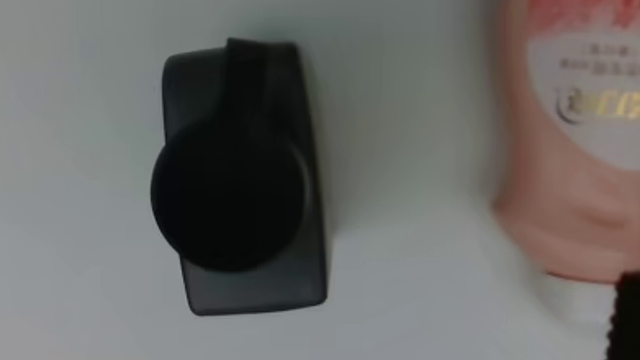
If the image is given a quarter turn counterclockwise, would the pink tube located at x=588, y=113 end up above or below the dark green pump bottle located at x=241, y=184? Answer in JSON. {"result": "above"}
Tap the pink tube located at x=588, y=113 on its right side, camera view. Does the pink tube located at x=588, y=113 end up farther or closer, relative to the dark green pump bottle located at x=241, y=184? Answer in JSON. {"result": "closer"}
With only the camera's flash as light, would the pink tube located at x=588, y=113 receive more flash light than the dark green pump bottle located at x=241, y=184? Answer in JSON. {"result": "no"}
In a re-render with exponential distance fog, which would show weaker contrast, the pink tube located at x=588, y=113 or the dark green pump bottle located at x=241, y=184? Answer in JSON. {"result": "the pink tube"}
